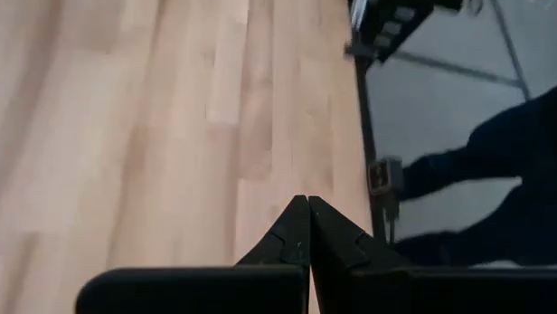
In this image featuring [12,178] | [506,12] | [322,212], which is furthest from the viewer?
[506,12]

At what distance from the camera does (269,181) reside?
40.8 cm

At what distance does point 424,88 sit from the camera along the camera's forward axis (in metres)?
1.73

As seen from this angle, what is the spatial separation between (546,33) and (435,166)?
2529 millimetres

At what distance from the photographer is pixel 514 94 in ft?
6.42

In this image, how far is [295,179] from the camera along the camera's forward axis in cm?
42.0

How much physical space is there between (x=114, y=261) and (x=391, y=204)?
355mm

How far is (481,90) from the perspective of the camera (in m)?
1.87

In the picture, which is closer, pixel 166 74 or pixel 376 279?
pixel 376 279

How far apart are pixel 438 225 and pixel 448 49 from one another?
53.17 inches

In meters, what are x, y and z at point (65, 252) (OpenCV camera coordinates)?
(-0.231, 0.104, 0.315)

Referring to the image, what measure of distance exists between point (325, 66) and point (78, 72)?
37.4 cm

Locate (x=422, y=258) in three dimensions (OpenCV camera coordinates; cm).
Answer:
(47.1, 33.1, 94.0)

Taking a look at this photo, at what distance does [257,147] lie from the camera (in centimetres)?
42.3

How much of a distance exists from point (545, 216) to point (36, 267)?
933 millimetres

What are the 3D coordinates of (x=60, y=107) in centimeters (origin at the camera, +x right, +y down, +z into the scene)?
(-27.6, -6.3, 37.1)

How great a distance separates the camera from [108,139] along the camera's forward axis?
0.37 m

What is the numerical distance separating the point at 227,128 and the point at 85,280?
244mm

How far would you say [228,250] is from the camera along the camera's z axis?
36.0 cm

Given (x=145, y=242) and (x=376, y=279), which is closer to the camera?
(x=376, y=279)

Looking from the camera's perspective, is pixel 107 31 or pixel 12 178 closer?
pixel 12 178

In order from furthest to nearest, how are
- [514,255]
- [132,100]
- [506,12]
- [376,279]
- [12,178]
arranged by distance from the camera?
[506,12] → [514,255] → [132,100] → [12,178] → [376,279]

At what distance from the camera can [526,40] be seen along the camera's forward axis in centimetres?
234.8
